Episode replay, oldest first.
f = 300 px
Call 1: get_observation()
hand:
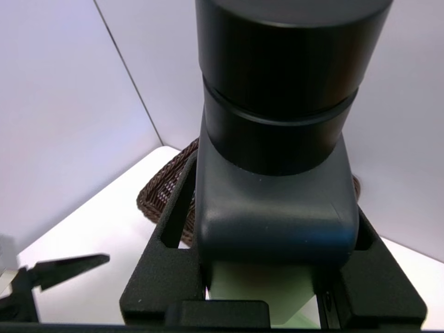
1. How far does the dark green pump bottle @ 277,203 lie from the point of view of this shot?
Roughly 6.6 cm
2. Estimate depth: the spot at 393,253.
Roughly 40.8 cm
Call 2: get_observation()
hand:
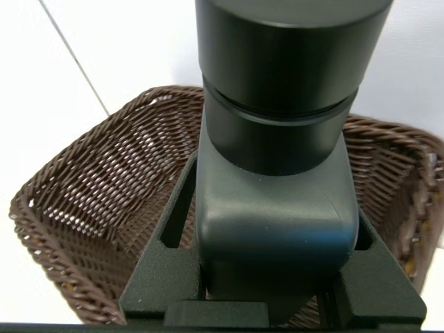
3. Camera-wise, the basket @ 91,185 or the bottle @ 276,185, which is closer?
The bottle
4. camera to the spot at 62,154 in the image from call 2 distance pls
Roughly 29.0 cm
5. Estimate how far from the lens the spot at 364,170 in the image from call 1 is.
Roughly 37.9 cm
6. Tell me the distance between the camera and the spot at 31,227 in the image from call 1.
Roughly 61.7 cm
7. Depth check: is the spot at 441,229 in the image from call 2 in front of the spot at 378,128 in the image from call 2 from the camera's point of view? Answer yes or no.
Yes
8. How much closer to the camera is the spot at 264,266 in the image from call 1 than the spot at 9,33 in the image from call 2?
33.9 cm
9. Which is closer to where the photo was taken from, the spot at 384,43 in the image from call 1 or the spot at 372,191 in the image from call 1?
The spot at 384,43 in the image from call 1
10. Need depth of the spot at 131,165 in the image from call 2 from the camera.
Roughly 32.7 cm
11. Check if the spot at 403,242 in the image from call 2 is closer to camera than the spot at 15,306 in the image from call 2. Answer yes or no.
Yes
